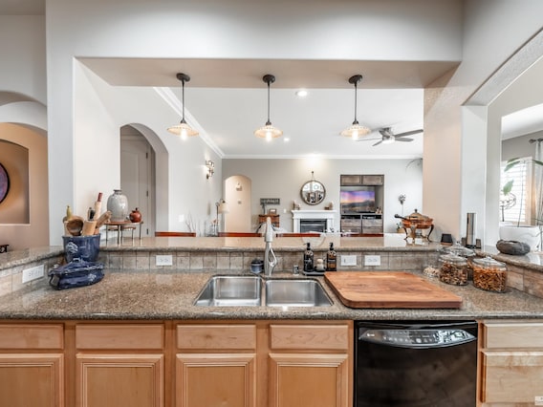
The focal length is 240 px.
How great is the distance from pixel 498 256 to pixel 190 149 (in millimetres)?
4257

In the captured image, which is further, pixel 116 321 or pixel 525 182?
pixel 525 182

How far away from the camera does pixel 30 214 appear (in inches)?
150

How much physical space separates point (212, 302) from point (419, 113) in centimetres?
432

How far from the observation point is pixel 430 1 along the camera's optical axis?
1.80 meters

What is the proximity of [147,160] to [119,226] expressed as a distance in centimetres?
209

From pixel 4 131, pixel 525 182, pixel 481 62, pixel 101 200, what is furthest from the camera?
pixel 525 182

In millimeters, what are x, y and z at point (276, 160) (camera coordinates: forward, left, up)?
(7508, -149, 1332)

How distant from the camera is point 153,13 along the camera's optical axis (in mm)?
1750

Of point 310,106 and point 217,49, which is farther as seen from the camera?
point 310,106

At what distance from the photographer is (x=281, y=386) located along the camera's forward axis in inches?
45.3

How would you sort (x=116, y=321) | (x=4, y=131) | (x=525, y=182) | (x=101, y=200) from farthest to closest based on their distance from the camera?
(x=525, y=182) > (x=4, y=131) > (x=101, y=200) > (x=116, y=321)

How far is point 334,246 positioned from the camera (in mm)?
1835

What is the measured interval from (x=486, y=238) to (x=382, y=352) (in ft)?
7.78

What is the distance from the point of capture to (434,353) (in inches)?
44.5

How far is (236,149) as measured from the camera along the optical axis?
22.1 feet

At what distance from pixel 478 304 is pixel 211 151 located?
5.75 metres

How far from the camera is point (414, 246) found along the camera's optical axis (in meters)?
1.89

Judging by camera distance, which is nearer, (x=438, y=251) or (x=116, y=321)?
(x=116, y=321)

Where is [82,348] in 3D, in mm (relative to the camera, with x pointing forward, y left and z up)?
(1133, 887, -679)

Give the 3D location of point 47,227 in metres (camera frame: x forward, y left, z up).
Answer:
(3.90, 3.64, -0.40)

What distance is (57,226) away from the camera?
70.0 inches

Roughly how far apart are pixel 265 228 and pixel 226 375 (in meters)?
0.87
